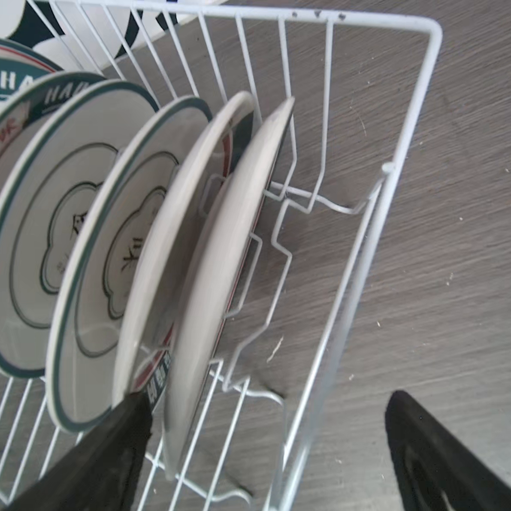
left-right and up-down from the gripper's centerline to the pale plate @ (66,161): left: 8.4 centimeters / up: 6.3 centimeters
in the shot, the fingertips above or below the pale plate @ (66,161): below
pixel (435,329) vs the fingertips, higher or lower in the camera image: higher
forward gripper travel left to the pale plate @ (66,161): 6.3 centimeters
